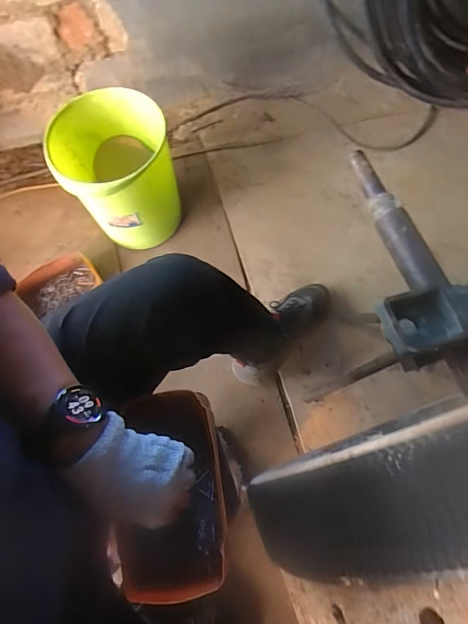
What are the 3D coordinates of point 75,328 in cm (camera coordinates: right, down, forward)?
(-18.9, 2.0, 49.4)

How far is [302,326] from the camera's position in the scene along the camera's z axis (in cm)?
88.2

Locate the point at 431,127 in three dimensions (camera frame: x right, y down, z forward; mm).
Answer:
(528, -491, 1105)

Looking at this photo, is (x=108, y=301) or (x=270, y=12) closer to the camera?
(x=108, y=301)

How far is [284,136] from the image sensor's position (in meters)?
1.110

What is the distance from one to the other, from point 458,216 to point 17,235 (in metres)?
1.107

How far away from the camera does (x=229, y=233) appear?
102.7cm

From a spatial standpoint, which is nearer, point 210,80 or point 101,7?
point 101,7

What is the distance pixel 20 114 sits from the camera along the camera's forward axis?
3.267 feet

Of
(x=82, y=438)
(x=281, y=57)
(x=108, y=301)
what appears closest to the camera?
(x=82, y=438)

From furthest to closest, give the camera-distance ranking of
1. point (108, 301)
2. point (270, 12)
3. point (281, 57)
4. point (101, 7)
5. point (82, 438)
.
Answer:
point (281, 57) → point (270, 12) → point (101, 7) → point (108, 301) → point (82, 438)

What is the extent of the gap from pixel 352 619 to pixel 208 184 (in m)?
0.955

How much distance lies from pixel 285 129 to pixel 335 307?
1.677 ft

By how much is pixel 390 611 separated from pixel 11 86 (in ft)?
3.714

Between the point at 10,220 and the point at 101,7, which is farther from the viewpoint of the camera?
the point at 10,220

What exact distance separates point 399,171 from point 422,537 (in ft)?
3.313

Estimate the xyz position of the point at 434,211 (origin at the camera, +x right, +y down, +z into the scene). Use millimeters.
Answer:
(501, -252, 1036)

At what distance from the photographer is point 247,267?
1006 millimetres

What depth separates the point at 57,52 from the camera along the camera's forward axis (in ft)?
2.912

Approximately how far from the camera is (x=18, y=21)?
0.807m

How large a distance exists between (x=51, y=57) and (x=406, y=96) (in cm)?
87.9

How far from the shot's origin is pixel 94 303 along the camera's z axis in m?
0.501

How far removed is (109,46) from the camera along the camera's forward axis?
2.982 ft
